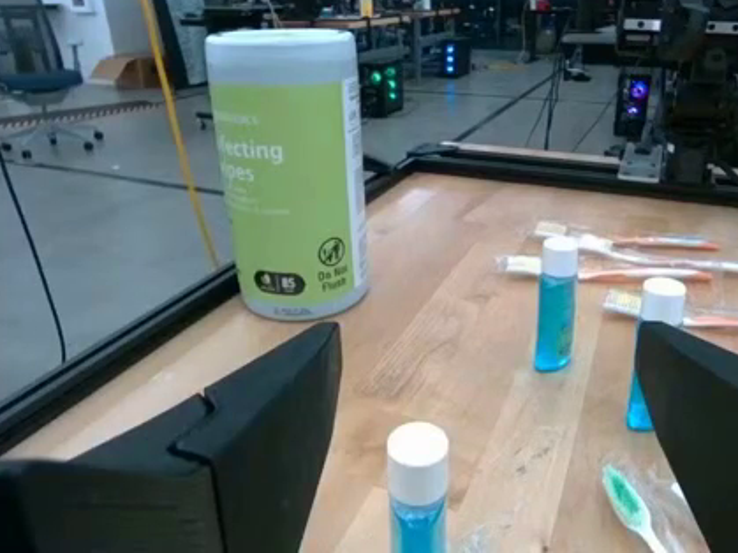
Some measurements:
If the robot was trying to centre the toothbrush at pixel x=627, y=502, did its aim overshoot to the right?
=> no
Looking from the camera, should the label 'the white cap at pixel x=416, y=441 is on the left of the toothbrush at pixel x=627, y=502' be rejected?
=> no
